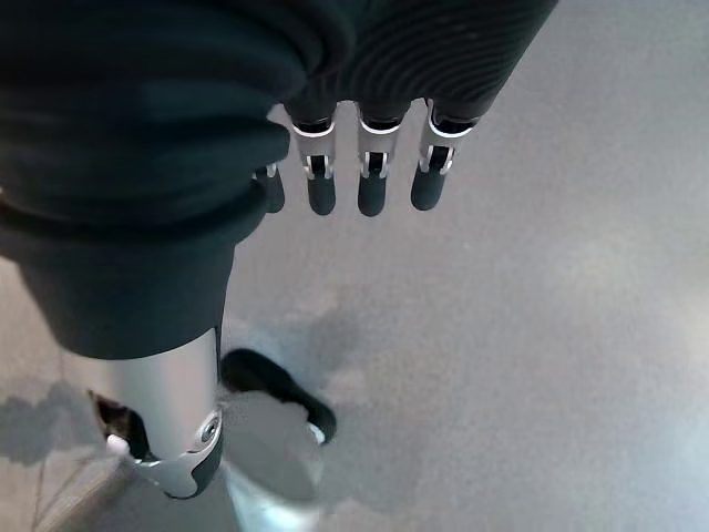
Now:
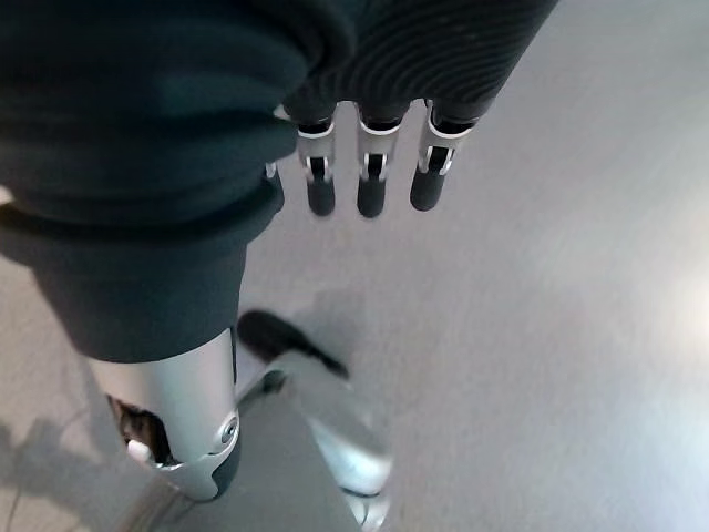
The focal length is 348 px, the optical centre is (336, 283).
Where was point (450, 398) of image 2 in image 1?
[451, 443]
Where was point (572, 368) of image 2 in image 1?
[590, 412]
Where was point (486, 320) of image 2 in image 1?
[493, 357]
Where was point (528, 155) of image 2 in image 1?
[541, 176]
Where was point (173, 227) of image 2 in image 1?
on the gripper
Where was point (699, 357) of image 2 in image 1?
out of view
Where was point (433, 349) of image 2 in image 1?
[433, 388]
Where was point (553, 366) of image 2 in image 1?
[569, 409]
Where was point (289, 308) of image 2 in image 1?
[279, 341]
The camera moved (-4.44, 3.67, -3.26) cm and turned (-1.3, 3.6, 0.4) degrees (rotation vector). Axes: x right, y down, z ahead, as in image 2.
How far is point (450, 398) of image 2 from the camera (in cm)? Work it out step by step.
In image 1: (451, 443)
Lens distortion: small
Corrected for the turn = (451, 443) rotated by (1.3, -3.6, -0.4) degrees = (427, 430)
Parallax in y = 430 - 398 = 32 px
Pixels from centre = 430 - 283 = 147 px
Depth = (focal length * move down - pixels from centre * move ahead) / parallax = (348 * 3.67 - 147 * (-3.26)) / 32 = (1277.16 - (-479.22)) / 32 = 1756.38 / 32 = 54.9 cm
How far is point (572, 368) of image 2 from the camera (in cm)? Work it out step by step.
In image 1: (590, 412)
Lens distortion: small
Corrected for the turn = (590, 412) rotated by (1.3, -3.6, -0.4) degrees = (557, 396)
Parallax in y = 396 - 368 = 28 px
Pixels from centre = 396 - 283 = 113 px
Depth = (focal length * move down - pixels from centre * move ahead) / parallax = (348 * 3.67 - 113 * (-3.26)) / 28 = (1277.16 - (-368.38)) / 28 = 1645.54 / 28 = 58.8 cm
